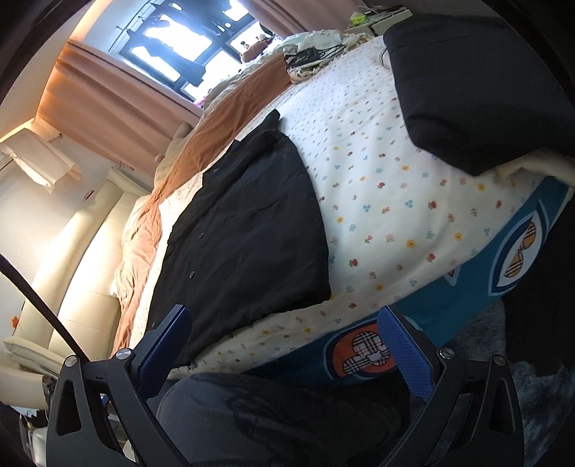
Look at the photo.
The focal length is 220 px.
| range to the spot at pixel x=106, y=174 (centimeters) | 166.0 |
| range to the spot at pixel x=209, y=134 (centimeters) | 105.1 |
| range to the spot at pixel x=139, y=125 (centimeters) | 152.1 |
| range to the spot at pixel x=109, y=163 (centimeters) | 170.9 |
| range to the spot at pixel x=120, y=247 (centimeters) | 140.8 |
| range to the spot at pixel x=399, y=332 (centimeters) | 8.8 |
